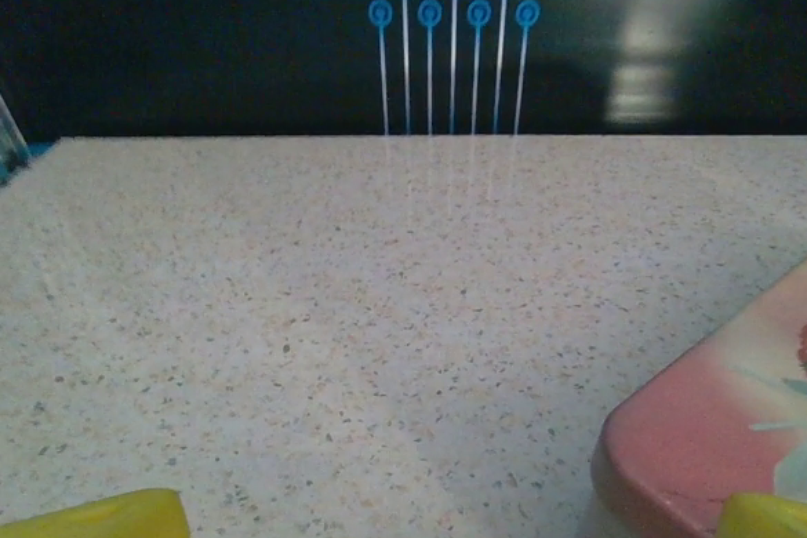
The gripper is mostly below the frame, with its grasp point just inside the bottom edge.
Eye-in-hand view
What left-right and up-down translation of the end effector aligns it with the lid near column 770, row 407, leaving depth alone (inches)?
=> 3 to the right, 0 up
